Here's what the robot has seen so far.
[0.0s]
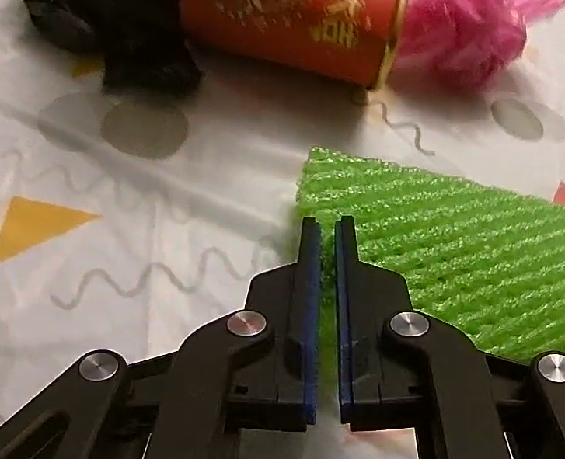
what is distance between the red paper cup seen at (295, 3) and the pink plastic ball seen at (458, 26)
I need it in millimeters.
77
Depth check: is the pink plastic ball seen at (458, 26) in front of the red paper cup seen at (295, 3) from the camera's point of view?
no
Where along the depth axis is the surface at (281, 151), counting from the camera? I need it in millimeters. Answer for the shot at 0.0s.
171
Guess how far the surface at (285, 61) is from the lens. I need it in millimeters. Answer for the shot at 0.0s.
173
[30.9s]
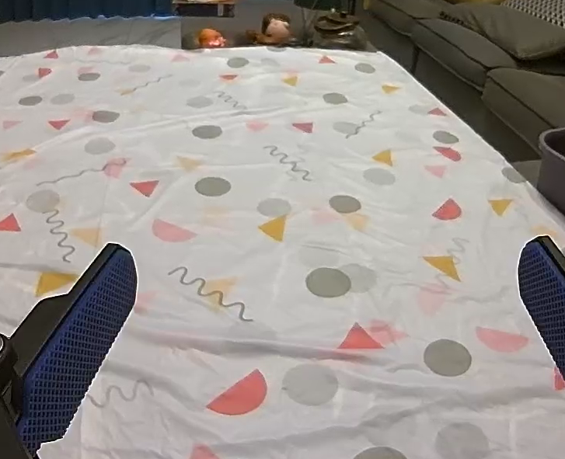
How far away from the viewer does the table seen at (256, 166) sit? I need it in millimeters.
451
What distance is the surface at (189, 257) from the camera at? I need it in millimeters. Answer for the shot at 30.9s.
348
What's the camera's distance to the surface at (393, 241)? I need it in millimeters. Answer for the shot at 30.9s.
377
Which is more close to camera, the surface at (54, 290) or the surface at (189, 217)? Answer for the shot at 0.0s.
surface at (54, 290)
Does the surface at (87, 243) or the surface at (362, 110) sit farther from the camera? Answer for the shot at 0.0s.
surface at (362, 110)
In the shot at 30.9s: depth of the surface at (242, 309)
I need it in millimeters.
313
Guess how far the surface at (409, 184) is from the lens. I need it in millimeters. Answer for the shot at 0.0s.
140
